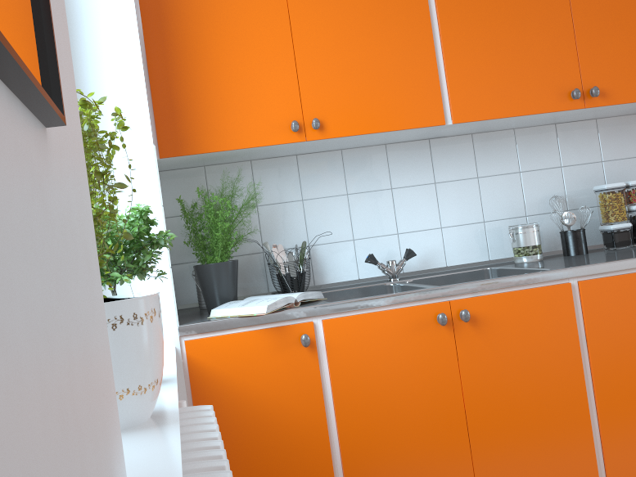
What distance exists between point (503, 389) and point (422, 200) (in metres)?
0.94

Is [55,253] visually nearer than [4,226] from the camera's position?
No

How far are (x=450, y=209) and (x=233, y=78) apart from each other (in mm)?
1085

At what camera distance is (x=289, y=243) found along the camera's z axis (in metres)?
2.91

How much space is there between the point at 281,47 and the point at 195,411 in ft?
4.77

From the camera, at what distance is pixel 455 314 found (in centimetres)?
233

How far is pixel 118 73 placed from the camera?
7.01ft

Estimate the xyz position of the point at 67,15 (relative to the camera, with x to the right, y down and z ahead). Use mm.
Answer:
(-747, -668, 2110)

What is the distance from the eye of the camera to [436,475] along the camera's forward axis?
230cm

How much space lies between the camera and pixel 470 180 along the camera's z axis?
3066mm

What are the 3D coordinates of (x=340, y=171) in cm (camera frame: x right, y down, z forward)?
(9, -27, 296)

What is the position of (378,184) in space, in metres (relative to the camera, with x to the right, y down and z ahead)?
(0.25, -0.22, 2.99)

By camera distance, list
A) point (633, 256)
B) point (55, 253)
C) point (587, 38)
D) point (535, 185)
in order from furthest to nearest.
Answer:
point (535, 185) > point (587, 38) > point (633, 256) > point (55, 253)

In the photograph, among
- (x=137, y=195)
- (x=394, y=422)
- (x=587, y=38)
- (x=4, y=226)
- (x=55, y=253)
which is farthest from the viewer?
(x=587, y=38)

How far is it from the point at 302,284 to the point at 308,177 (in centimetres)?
45

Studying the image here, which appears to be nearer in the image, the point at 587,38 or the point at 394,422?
the point at 394,422

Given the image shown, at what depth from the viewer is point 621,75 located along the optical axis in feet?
9.23

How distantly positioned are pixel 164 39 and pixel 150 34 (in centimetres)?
5

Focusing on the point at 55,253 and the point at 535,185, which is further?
the point at 535,185

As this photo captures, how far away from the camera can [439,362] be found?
2312 mm

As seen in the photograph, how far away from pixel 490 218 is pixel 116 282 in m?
1.99

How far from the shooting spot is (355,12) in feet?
8.57

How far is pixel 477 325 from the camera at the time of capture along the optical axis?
2.34 meters
